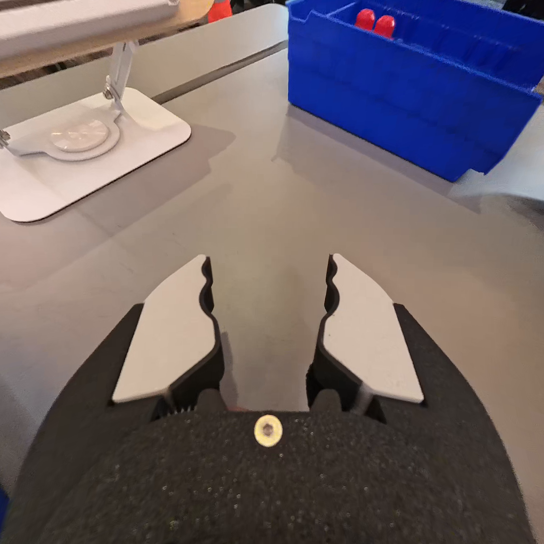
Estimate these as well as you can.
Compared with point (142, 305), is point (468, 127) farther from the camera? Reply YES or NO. YES
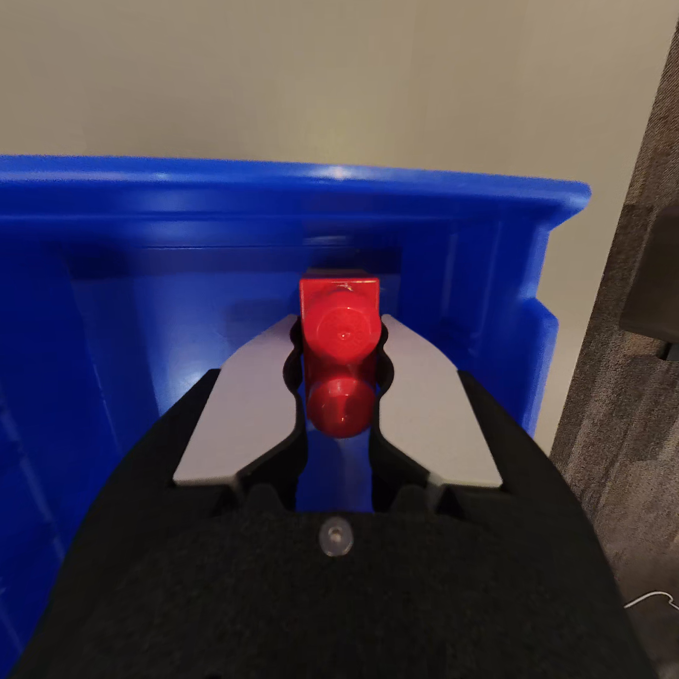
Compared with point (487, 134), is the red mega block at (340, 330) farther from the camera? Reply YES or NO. NO
